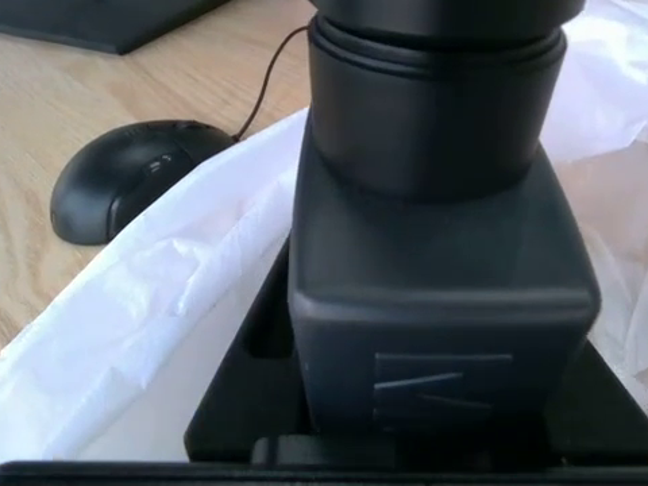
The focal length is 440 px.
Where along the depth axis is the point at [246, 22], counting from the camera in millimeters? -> The camera is 404 millimetres from the point at [246, 22].
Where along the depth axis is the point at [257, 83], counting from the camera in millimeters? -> The camera is 323 millimetres from the point at [257, 83].
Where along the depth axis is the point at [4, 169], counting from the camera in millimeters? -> The camera is 261 millimetres from the point at [4, 169].
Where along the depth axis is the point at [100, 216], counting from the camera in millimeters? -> The camera is 195 millimetres from the point at [100, 216].
